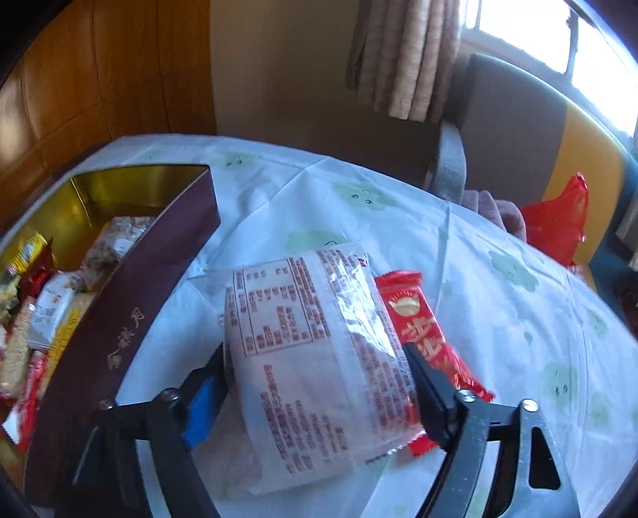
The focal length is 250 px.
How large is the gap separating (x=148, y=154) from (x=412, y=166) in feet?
3.540

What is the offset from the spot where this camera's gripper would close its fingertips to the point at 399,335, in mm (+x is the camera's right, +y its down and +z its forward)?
(45, -4, 2)

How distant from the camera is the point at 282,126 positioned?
3.979ft

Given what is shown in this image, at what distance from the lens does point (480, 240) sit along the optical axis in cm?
21.2

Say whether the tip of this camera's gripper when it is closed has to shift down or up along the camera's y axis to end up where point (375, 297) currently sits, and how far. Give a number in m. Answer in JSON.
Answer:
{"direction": "up", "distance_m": 0.028}

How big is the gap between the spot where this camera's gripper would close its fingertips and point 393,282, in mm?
68

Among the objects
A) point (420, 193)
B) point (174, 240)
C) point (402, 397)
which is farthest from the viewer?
point (420, 193)

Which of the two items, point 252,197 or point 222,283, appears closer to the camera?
point 222,283

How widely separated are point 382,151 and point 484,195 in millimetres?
771

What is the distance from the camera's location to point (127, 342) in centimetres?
10.8

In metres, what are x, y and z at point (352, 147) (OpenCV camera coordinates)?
(0.178, -0.665, 1.113)

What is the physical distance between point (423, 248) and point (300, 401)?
0.556 feet

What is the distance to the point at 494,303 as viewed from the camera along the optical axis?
0.535 ft

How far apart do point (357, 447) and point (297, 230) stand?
0.164m

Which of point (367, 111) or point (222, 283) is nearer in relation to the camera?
point (222, 283)

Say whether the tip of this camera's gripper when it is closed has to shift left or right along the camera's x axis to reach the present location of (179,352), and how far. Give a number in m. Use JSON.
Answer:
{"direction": "left", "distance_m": 0.084}

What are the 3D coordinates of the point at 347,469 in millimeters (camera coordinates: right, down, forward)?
(11, 66, 65)

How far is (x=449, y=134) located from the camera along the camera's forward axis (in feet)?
1.739

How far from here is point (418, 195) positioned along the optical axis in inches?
9.93

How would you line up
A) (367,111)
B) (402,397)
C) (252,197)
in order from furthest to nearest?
1. (367,111)
2. (252,197)
3. (402,397)

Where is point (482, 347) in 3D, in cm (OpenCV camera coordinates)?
(11.6, 4.9, 13.9)

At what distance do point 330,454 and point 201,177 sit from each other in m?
0.179

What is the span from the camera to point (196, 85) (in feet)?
3.463

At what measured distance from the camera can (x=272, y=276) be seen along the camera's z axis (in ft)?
0.341

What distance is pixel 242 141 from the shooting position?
327 millimetres

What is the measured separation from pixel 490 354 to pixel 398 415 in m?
0.112
